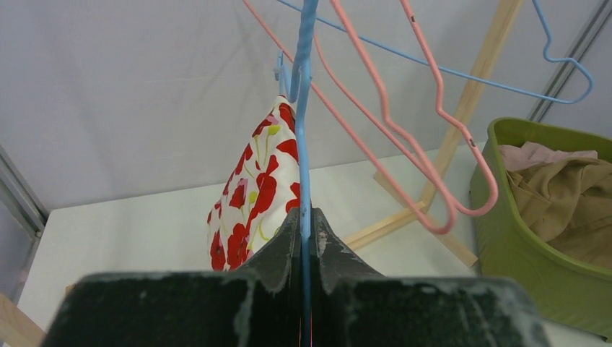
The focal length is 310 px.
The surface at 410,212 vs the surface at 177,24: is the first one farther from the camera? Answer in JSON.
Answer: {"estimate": true}
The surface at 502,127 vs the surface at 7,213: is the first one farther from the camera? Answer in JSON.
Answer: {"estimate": true}
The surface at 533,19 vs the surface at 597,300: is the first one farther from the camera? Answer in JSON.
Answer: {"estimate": true}
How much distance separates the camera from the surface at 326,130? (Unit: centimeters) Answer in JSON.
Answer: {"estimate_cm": 68}
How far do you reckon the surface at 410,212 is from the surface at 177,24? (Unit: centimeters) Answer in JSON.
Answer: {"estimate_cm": 51}
